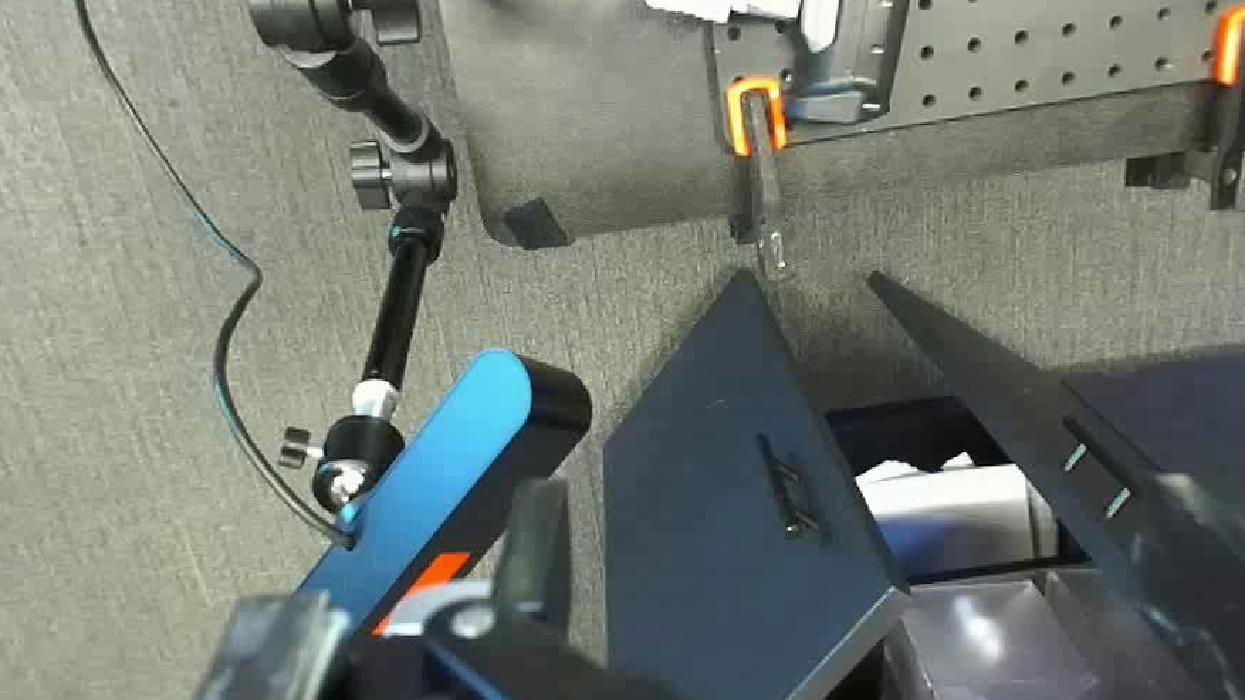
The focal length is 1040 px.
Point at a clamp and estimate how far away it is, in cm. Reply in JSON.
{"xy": [757, 100], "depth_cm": 56.7}
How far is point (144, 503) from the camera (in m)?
1.52
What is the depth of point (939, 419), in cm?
149.7
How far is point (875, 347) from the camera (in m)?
1.48
